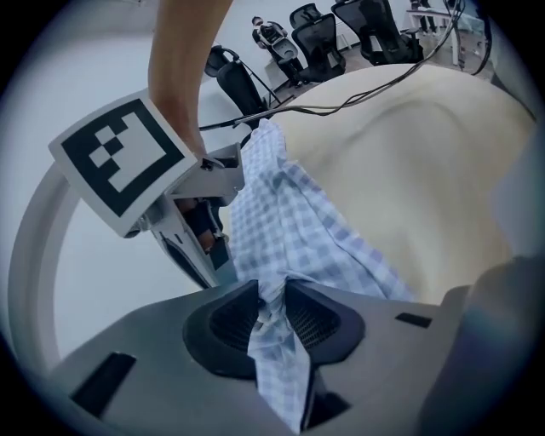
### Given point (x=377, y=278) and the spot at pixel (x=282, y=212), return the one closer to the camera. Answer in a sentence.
I'd say point (x=377, y=278).

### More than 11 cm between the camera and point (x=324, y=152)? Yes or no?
Yes.

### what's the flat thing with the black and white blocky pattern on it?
a square fiducial marker

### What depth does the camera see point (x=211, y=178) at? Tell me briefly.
Somewhere near 9.2 cm.

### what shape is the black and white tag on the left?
it's square.

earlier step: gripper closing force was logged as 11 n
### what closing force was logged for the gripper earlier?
the gripper's closing force was logged as 11 n.

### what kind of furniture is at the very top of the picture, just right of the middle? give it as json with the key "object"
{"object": "office chair"}

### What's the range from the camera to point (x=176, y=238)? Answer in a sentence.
It's 9.1 cm away.

